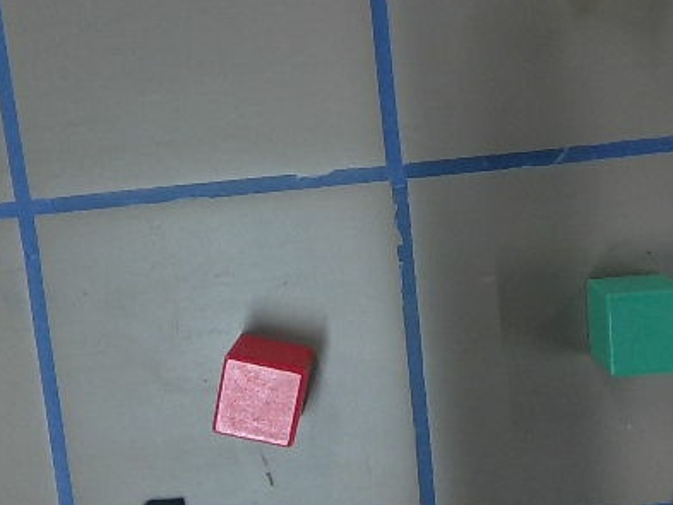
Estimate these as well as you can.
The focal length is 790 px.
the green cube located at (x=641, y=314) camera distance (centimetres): 45.4
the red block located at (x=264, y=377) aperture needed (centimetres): 4.9
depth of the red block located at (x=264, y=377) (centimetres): 46.4
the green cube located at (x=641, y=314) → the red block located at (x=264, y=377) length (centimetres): 22.0
